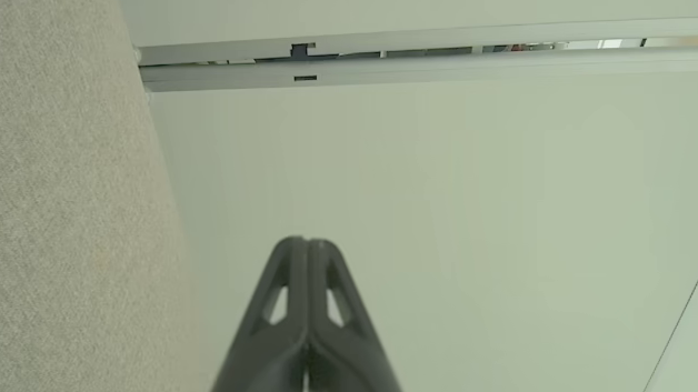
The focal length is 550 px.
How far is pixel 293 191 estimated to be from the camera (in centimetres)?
92.9

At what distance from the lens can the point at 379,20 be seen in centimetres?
79.9

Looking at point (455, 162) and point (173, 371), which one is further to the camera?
point (455, 162)

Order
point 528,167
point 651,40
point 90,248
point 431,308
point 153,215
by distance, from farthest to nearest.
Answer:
point 431,308
point 528,167
point 651,40
point 153,215
point 90,248

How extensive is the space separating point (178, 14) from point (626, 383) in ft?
3.657

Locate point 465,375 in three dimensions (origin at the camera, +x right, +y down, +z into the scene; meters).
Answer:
(0.244, 0.379, 1.152)

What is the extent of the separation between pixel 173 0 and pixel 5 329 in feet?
2.112

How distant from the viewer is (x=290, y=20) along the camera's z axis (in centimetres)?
79.0

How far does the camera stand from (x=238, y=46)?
0.805m

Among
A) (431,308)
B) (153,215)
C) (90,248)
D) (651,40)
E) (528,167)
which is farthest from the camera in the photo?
(431,308)

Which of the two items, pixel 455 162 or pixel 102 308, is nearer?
pixel 102 308

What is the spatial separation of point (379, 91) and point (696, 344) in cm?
79.7

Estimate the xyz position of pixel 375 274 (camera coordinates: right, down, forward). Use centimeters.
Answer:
(4.9, 14.7, 101.9)

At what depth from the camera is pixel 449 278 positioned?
102.0 centimetres

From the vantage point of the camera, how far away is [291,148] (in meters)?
0.886

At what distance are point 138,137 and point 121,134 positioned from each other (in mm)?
31

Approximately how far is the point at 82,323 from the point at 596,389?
115.4cm

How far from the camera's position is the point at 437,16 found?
79.5 centimetres

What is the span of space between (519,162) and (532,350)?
0.432 meters

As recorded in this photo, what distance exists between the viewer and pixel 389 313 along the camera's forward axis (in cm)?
106.8

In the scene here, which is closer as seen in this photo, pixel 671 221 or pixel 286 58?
pixel 286 58

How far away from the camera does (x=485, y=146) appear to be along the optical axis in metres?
0.880

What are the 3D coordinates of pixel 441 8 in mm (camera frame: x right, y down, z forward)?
(128, -262, 789)
